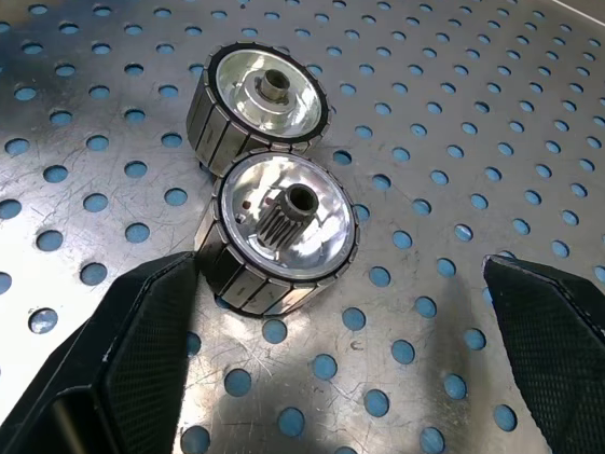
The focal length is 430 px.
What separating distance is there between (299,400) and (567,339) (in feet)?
0.184

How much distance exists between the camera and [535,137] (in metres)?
0.162

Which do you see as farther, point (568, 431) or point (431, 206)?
point (431, 206)

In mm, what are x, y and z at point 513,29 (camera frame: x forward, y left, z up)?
(200, -100, 93)

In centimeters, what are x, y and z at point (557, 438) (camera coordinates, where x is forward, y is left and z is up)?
(7.4, -4.4, -3.7)

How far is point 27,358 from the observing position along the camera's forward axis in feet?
0.287

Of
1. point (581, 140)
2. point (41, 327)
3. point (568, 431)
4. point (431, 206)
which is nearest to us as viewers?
point (568, 431)

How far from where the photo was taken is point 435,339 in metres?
0.112

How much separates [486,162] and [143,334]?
12.8cm

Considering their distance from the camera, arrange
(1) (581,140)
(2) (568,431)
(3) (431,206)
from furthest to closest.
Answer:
1. (1) (581,140)
2. (3) (431,206)
3. (2) (568,431)

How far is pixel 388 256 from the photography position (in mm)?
122

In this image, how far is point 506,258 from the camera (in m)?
0.100

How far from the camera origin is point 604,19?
8.62 inches

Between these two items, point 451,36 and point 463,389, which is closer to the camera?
point 463,389

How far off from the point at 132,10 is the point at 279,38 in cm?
5.5

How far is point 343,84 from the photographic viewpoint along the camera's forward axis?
15.7 cm

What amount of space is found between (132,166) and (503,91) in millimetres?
146

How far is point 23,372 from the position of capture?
86mm

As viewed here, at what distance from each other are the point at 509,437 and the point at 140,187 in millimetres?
114

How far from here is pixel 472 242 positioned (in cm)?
13.1

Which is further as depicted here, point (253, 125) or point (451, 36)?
point (451, 36)

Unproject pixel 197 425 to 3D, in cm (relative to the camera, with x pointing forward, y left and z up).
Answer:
(9.0, 2.2, -4.3)
